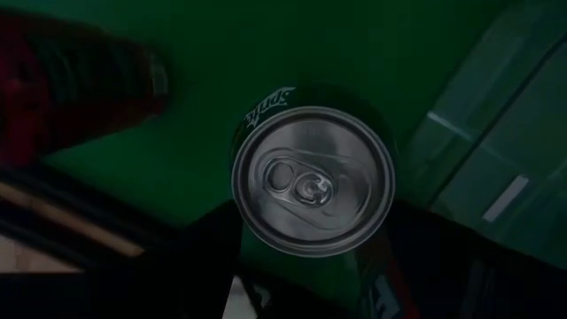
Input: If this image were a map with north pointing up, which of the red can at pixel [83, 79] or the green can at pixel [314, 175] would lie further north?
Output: the red can
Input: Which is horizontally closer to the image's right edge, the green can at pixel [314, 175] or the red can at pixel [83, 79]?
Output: the green can
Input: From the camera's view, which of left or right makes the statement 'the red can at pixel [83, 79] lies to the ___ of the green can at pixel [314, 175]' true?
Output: left
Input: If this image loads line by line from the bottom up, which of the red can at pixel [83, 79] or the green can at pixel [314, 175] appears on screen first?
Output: the green can
